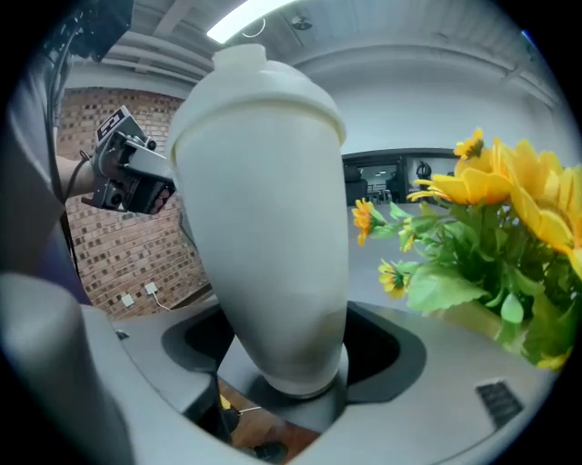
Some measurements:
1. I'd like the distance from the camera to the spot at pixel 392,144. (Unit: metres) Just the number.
1.31
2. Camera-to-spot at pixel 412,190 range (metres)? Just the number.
1.55
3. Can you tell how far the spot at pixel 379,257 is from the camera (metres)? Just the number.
0.27
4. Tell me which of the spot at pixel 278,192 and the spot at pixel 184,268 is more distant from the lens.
spot at pixel 184,268
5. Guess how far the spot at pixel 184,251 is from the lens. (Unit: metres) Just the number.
1.22
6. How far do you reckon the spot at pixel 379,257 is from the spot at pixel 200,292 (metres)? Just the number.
1.75
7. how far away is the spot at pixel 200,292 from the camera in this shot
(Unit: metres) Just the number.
1.33
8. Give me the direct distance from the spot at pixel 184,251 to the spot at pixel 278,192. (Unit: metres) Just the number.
1.63
